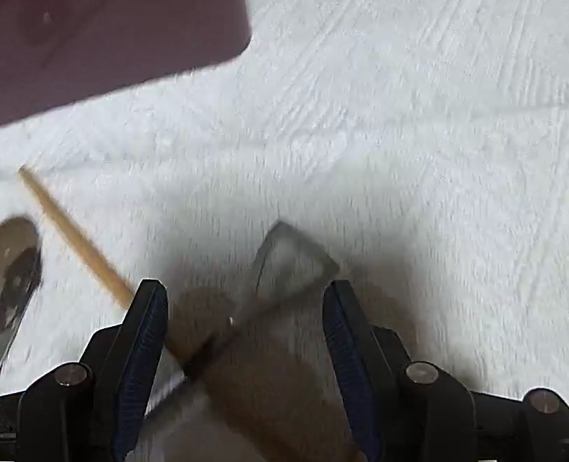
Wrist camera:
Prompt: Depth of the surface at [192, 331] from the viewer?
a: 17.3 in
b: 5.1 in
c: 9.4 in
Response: b

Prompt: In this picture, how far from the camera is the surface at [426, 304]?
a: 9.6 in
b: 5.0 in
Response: b

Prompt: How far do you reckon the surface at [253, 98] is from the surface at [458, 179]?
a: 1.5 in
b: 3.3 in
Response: b

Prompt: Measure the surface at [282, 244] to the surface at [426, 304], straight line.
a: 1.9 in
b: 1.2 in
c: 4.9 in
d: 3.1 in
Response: a

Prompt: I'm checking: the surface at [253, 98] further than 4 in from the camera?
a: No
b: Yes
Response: b

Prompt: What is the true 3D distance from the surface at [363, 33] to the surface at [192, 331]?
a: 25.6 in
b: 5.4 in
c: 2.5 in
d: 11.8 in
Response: b

